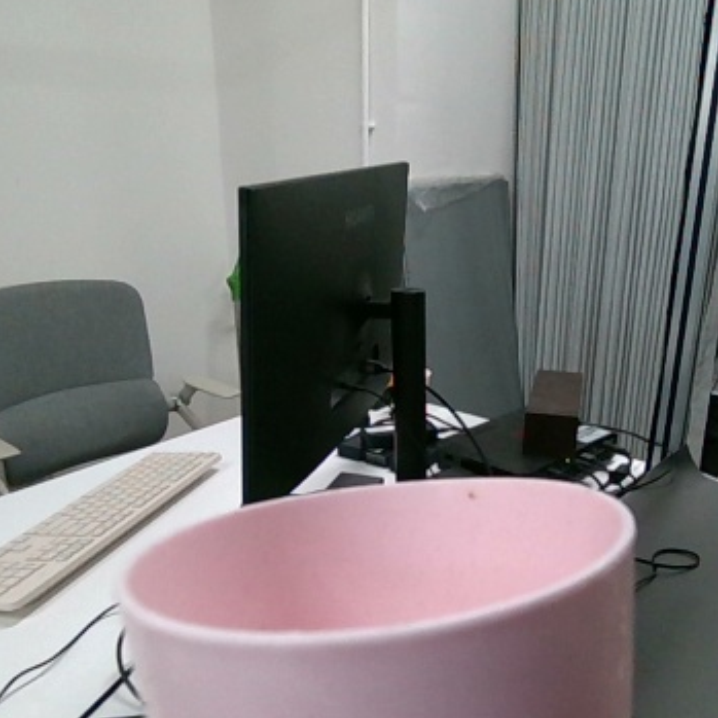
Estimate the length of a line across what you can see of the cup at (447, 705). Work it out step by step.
Actual size ≈ 6.0 cm
Edge pixels: (149, 705), (630, 705)
Size in pixels = 630 - 149 = 481 px
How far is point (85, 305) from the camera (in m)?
1.916
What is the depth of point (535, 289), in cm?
265.6
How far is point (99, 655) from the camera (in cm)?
81.2
